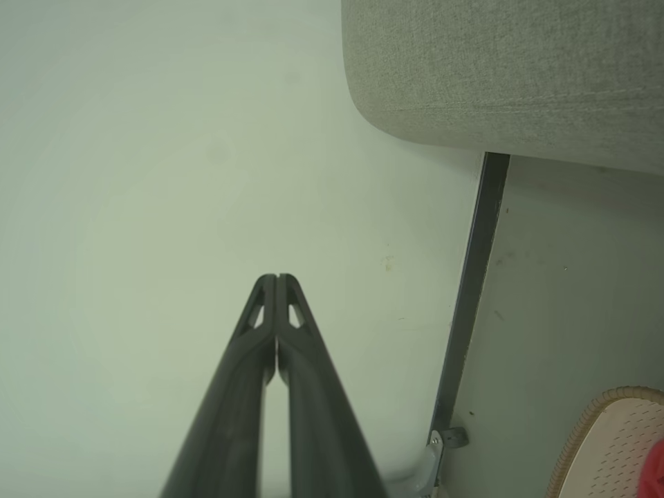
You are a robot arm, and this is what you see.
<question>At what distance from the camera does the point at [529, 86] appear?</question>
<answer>The point at [529, 86] is at a depth of 18.3 cm.</answer>
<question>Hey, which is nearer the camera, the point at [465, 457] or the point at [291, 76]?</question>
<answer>Comparing how far the point at [465, 457] and the point at [291, 76] are from the camera, the nearer is the point at [291, 76].</answer>
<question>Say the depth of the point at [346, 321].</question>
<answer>The point at [346, 321] lies at roughly 68.1 cm from the camera.</answer>
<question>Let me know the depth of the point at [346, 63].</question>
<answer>Along the camera's viewing axis, the point at [346, 63] is 44.3 cm out.</answer>
